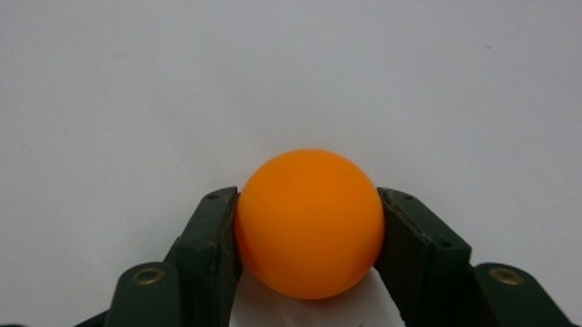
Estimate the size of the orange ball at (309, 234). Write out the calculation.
Real size ≈ 3.3 cm
Opposite edges: (309, 150), (309, 298)
Size in the image = 298 - 150 = 148 px
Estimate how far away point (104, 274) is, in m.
0.104
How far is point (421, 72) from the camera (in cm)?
14.7
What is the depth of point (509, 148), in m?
0.136
